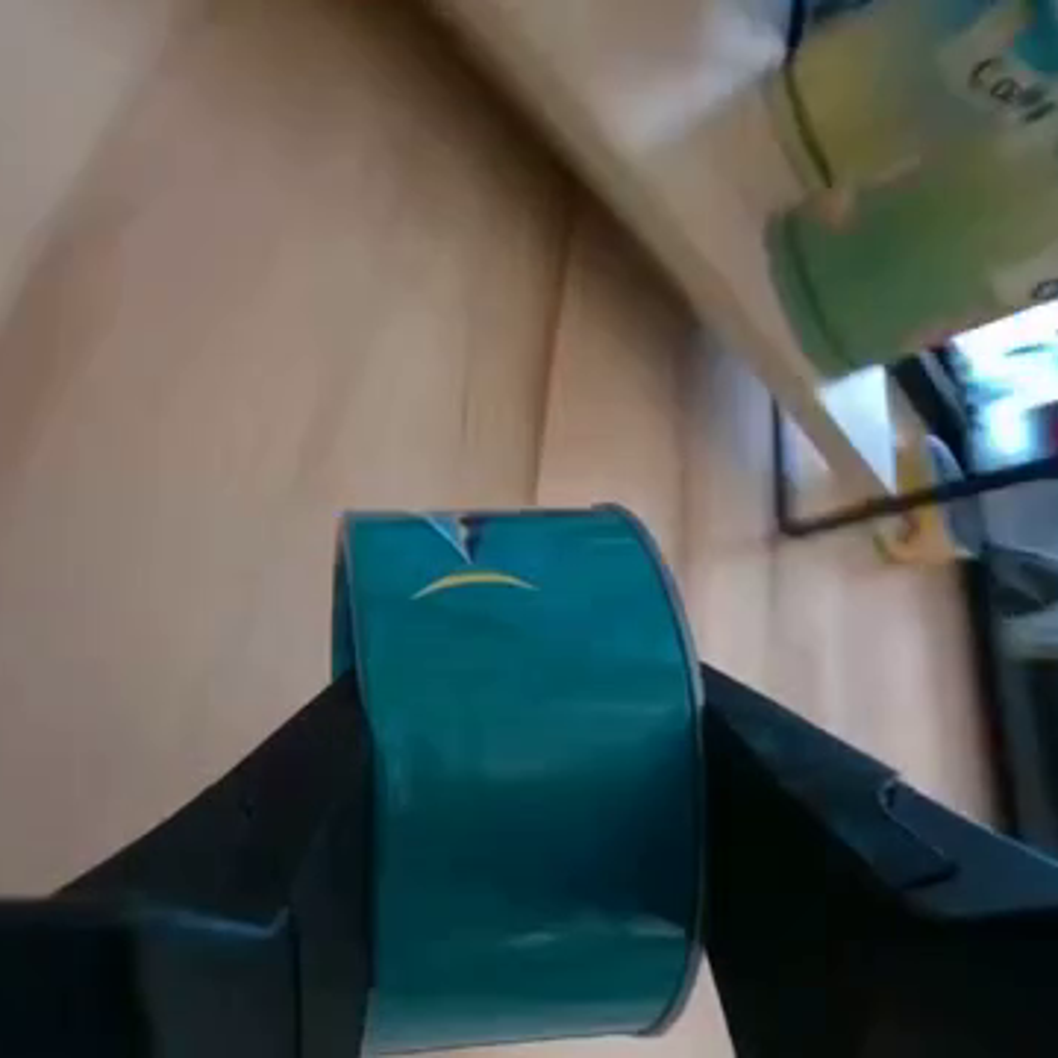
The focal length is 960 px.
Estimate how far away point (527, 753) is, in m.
0.088
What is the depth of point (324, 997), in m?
0.071
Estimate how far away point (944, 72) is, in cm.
32.2
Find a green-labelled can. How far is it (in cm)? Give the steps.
Location: (909, 260)
Opposite edges: (927, 166), (983, 321)
Size in pixels = sqrt((983 - 927)^2 + (321 - 166)^2) = 165 px
Actual size: about 5.2 cm
Depth = focal length * actual size / size in pixels = 960 * 5.2 / 165 = 30.3 cm
